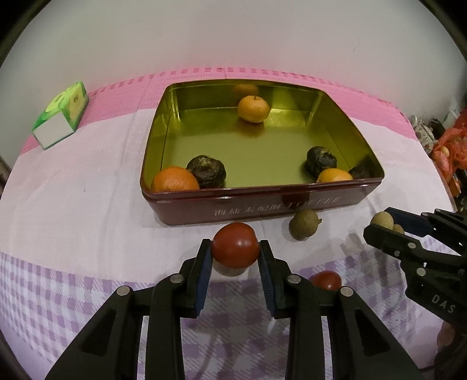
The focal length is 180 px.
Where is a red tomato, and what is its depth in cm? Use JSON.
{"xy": [235, 245], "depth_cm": 10.4}
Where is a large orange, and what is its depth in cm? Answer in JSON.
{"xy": [174, 178], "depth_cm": 13.2}
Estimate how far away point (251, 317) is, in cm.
12.0
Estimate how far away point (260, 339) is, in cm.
11.0
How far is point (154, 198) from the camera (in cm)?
11.8
